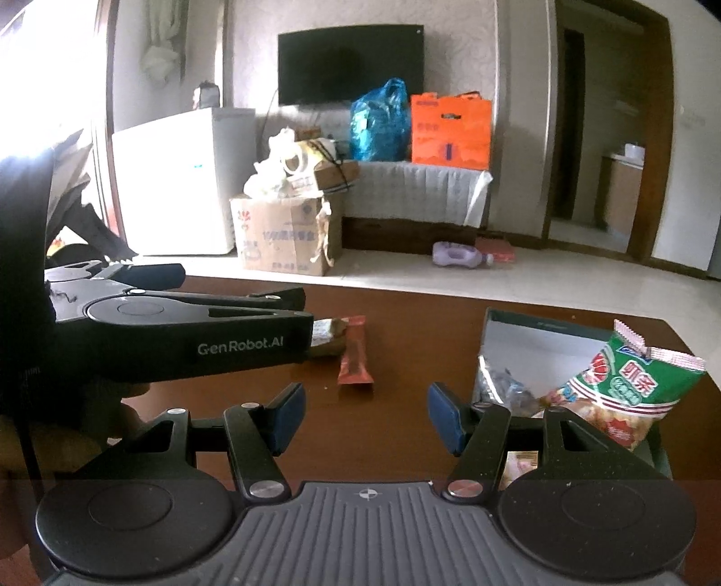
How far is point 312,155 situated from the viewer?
4.820 ft

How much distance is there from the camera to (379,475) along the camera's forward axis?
231 millimetres

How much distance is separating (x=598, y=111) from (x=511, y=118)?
2.064m

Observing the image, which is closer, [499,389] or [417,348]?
[499,389]

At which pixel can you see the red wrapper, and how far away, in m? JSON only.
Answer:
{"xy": [354, 354], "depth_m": 0.345}

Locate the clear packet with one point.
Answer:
[326,336]

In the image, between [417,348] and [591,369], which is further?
[417,348]

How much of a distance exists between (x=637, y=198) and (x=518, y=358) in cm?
320.3

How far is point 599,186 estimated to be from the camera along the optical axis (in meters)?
2.988

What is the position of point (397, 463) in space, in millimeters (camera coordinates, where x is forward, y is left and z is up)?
(241, -24, -124)

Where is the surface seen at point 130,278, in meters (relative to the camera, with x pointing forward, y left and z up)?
(0.186, 0.161, 0.018)

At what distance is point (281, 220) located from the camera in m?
1.560

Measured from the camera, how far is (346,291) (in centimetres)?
49.3

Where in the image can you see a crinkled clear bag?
(500, 383)

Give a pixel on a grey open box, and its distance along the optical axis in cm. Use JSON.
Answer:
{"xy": [532, 326], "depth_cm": 35.8}

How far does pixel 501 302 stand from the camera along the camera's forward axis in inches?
18.59

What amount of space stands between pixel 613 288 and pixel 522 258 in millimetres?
631

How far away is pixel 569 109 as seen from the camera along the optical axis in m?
2.694

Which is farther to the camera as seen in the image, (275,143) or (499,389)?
(275,143)

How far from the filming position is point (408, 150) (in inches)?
70.72

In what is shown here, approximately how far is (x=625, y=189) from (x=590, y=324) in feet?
10.615
